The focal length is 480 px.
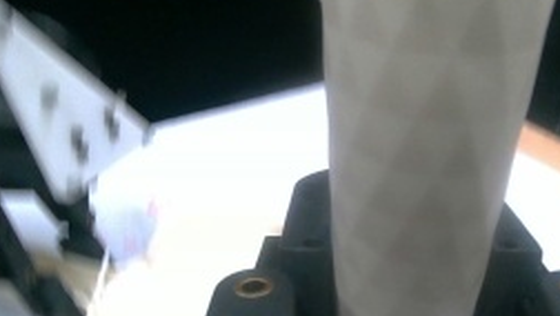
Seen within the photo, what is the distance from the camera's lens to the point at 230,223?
35.3 centimetres

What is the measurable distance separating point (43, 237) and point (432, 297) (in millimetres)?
333

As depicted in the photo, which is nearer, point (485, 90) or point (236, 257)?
point (485, 90)

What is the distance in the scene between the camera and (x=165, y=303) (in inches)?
11.47

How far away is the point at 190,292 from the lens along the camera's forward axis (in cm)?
29.7

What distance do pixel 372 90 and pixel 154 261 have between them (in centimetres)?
29.6

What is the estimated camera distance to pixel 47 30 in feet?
0.721

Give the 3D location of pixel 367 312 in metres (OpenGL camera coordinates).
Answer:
(0.013, -0.023, -0.068)

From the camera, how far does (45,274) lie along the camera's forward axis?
0.255 meters

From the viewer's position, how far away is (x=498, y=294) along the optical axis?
73 millimetres

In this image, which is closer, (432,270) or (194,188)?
(432,270)

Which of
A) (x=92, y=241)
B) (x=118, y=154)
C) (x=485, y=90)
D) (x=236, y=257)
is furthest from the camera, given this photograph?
(x=236, y=257)

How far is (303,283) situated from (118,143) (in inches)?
6.43

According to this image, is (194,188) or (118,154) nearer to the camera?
(118,154)

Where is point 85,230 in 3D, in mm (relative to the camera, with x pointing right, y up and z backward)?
(-108, -41, -287)

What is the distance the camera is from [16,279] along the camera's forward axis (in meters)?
0.244

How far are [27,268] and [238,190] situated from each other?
0.558ft

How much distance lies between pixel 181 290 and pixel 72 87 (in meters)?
0.148

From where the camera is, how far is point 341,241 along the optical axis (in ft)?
0.220

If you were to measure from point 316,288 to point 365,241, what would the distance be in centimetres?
2.0

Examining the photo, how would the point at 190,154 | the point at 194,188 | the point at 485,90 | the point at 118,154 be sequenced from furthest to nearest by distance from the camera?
1. the point at 190,154
2. the point at 194,188
3. the point at 118,154
4. the point at 485,90

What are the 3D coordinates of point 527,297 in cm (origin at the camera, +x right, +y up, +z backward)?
(3.9, -2.2, -7.0)

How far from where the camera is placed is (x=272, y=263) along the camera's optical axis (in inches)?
3.27
